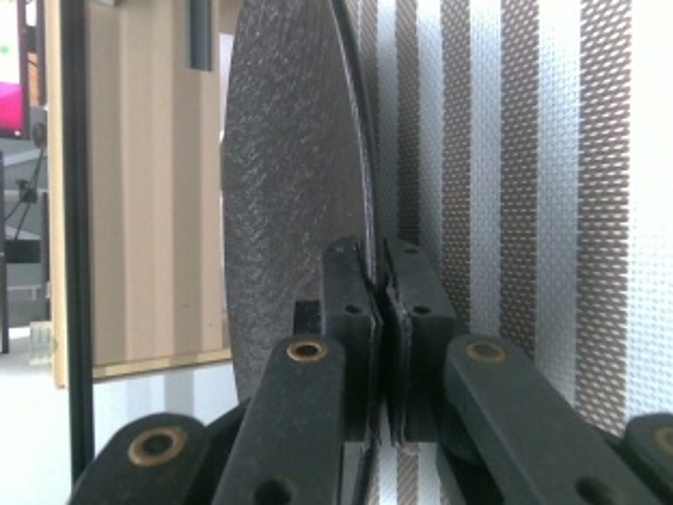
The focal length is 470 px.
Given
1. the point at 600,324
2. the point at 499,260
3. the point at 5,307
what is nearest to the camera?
the point at 600,324

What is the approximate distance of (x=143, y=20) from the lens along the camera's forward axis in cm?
115.1

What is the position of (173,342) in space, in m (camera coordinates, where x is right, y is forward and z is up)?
(-0.435, 1.229, -0.238)

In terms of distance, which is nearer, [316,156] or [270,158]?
[316,156]

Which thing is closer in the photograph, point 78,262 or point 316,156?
point 316,156

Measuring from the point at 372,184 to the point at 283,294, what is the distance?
0.112 m

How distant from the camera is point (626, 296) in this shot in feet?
0.342

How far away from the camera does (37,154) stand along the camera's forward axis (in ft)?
4.986

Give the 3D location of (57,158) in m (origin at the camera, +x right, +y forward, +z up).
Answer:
(-0.580, 0.943, 0.195)

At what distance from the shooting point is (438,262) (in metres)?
0.153

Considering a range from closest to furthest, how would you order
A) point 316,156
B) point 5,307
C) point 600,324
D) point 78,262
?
point 600,324 → point 316,156 → point 78,262 → point 5,307

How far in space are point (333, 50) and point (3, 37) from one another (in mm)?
1550

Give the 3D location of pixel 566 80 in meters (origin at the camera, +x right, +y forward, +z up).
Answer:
(0.056, 0.114, 0.042)

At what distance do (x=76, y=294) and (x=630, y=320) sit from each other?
91.4 cm

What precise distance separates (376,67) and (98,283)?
1.131 m

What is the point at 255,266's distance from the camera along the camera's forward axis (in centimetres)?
22.9

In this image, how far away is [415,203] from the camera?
0.531 ft

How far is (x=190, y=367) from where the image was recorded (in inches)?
48.30

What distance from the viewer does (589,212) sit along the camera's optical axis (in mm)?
110

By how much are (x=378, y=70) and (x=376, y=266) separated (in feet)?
0.361

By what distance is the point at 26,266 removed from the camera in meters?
1.441

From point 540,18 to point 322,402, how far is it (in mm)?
112

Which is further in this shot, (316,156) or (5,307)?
(5,307)
